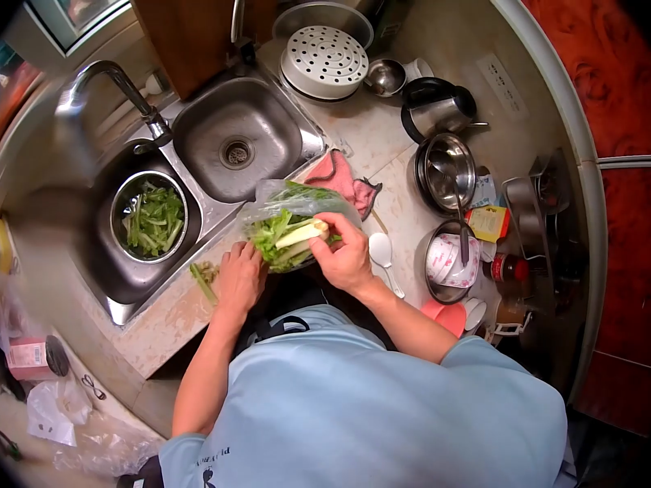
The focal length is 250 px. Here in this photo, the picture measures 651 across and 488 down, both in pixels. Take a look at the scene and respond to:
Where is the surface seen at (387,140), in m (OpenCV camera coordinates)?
(0.171, -0.284, 0.635)

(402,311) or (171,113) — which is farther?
(171,113)

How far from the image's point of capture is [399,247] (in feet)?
2.162

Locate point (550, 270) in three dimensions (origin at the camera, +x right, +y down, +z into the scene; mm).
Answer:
(653, 78, 502)

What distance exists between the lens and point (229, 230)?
1.733 ft

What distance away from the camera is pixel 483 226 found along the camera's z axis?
0.641 meters

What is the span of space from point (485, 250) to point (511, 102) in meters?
0.467

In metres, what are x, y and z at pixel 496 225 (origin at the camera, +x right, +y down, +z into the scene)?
(0.499, -0.055, 0.606)

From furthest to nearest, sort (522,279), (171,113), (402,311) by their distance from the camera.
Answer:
1. (522,279)
2. (171,113)
3. (402,311)

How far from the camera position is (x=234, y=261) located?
0.432m

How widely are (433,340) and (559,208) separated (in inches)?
19.65

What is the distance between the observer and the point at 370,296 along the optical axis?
364 millimetres

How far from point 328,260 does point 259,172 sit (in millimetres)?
485

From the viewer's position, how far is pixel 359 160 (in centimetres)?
61.4

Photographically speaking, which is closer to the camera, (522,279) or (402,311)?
(402,311)

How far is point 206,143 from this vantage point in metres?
0.658

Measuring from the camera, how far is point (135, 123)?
0.456 meters

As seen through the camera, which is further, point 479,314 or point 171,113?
point 479,314

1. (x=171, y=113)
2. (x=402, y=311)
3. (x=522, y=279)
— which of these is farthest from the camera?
(x=522, y=279)

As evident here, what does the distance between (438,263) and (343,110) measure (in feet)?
1.572

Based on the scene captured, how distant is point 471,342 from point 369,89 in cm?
67.8

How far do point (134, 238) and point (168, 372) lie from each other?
1.331 ft

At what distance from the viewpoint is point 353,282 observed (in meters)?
0.353
